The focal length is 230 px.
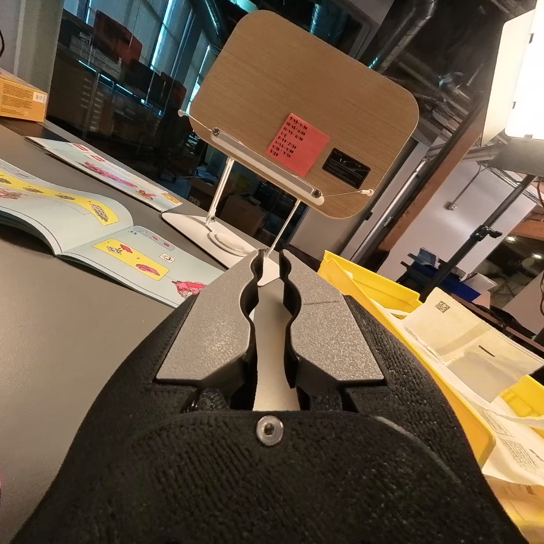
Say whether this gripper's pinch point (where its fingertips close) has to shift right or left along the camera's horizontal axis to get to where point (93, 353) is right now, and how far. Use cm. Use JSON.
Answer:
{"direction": "left", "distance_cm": 11.8}

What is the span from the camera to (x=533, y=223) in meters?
4.962

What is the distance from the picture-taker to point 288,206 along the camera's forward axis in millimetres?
4282

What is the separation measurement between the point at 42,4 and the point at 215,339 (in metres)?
3.980

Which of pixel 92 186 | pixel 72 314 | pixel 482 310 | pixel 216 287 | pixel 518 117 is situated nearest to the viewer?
pixel 216 287

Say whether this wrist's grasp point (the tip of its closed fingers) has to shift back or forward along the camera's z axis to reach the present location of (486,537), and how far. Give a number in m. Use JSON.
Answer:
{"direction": "back", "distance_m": 0.116}

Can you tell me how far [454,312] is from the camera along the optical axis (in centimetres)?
26.1

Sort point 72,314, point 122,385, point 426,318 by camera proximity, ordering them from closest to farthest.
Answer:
point 122,385 < point 72,314 < point 426,318

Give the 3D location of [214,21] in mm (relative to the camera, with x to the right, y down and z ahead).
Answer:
(-1092, -4734, 4321)

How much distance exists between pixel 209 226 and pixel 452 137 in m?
3.117

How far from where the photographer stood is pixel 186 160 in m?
3.935

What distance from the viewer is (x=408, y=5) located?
2.080 meters

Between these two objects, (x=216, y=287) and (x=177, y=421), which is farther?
(x=216, y=287)

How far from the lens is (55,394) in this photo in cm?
12.4

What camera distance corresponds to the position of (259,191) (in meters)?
4.384

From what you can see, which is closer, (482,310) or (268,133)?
(268,133)

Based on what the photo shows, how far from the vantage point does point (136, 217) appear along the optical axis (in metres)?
0.352

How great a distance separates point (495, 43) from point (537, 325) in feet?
18.275

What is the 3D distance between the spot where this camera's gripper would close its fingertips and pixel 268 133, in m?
0.315

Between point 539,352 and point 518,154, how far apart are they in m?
2.402

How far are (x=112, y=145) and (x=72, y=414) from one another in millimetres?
4246

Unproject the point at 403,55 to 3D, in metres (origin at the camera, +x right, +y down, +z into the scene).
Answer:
(1.474, -2.440, 2.568)

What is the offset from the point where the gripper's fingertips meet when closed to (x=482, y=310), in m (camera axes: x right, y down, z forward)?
(1.681, 0.325, 1.673)

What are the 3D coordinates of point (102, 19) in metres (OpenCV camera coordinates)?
(-2.038, -3.034, 2.747)

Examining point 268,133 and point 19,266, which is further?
point 268,133

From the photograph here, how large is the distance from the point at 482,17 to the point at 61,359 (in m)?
3.933

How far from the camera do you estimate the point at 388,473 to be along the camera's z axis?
0.144 ft
